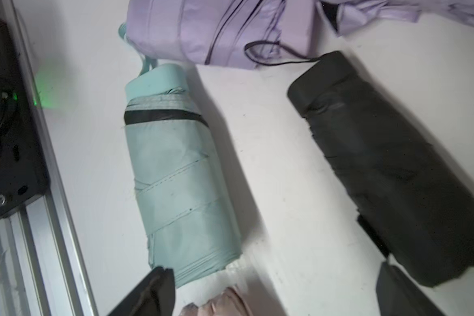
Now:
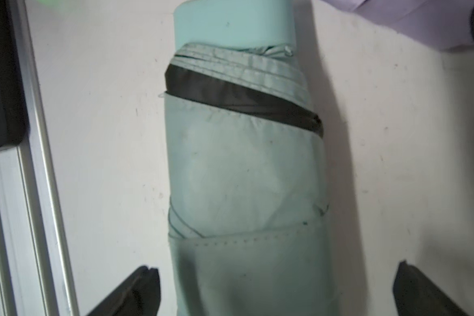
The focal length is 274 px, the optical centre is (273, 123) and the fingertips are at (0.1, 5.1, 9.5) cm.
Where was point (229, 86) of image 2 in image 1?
[153, 111]
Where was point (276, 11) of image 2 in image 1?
[171, 73]
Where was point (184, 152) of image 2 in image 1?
[137, 148]
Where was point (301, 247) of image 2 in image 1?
[197, 172]
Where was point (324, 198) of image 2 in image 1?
[207, 150]
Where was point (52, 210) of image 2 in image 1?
[68, 229]
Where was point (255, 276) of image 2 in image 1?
[177, 193]
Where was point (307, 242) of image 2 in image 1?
[199, 169]
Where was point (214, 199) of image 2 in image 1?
[153, 165]
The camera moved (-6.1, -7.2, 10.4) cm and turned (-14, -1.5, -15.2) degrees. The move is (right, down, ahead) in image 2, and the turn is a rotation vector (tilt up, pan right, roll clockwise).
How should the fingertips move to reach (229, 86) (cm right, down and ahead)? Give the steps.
Same point in image 1: (153, 111)
Lens distortion: small
With the camera's turn undone = (153, 111) rotated by (14, 1.5, 15.2) degrees = (172, 11)
Parallax in y = 11 − 86 = -75 px
Pixels from centre = 11 − 123 = -112 px
Depth = (focal length × move down − pixels from centre × move ahead) / parallax = (274 × (-7.2) − (-112) × 10.4) / (-75) = (-1972.8 − (-1164.8)) / (-75) = -808 / (-75) = 10.8 cm
Right of the camera = (x − centre x) × depth / focal length = (229 − 273) × 10.8 / 274 = -1.7 cm
Down from the camera = (y − centre y) × depth / focal length = (86 − 123) × 10.8 / 274 = -1.5 cm
Offset = (right, down, depth) − fingertips = (-1.7, -1.5, 10.8) − (0.1, 5.1, 9.5) = (-1.8, -6.6, 1.3) cm
Is that point where the fingertips would close? no
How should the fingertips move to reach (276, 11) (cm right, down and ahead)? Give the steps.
Same point in image 1: (171, 73)
Lens distortion: small
With the camera's turn undone = (171, 73) rotated by (14, 1.5, 15.2) degrees = (197, -27)
Parallax in x = 197 − 276 = -79 px
Pixels from centre = 197 − 273 = -76 px
Depth = (focal length × move right − pixels from centre × move ahead) / parallax = (274 × (-6.1) − (-76) × 10.4) / (-79) = (-1671.4 − (-790.4)) / (-79) = -881 / (-79) = 11.2 cm
Right of the camera ≈ 0.1 cm
Down from the camera ≈ -4.3 cm
Offset = (right, down, depth) − fingertips = (0.1, -4.3, 11.2) − (0.1, 5.1, 9.5) = (0.0, -9.4, 1.7) cm
Is that point where the fingertips would close? no
